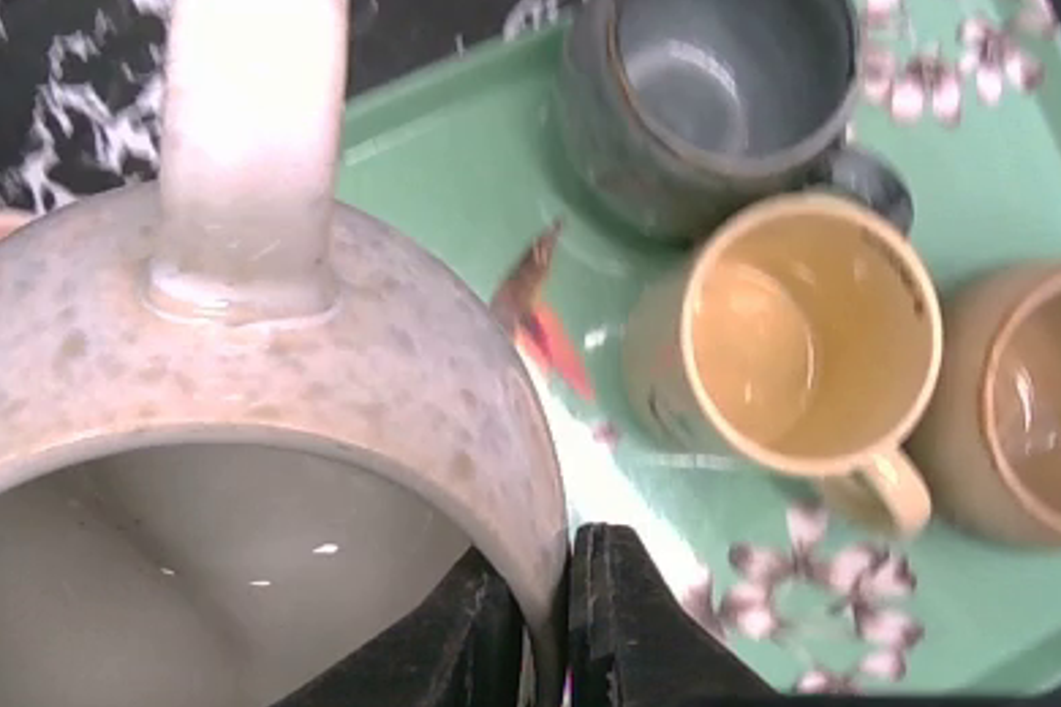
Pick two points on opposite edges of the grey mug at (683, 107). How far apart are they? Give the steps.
Physical size ≈ 9.5 cm
Opposite edges: (564, 143), (857, 57)
Size in pixels = √((857 - 564)² + (143 - 57)²) = 305 px
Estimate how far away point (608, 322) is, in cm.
39.8
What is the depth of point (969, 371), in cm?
33.3
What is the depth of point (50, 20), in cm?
36.9
